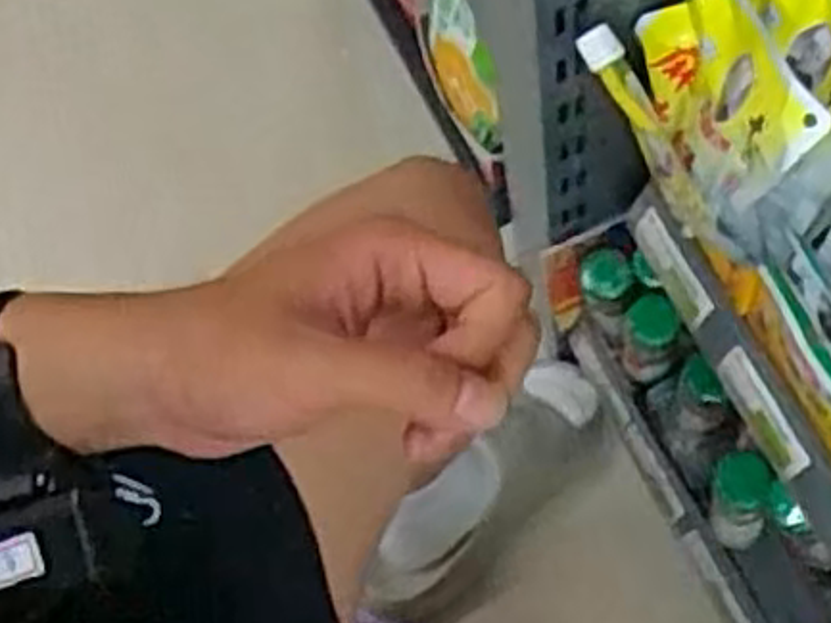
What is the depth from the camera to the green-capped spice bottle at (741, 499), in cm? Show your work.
Edge pixels: (748, 449), (729, 548)
Physical span across the line of sight ≈ 7.2 cm
Span in pixels = √((748 − 729)² + (548 − 449)²) = 101 px
Focal length ≈ 1240 px
Depth = focal length × physical span / span in pixels = 1240 × 7.2 / 101 = 88.4 cm
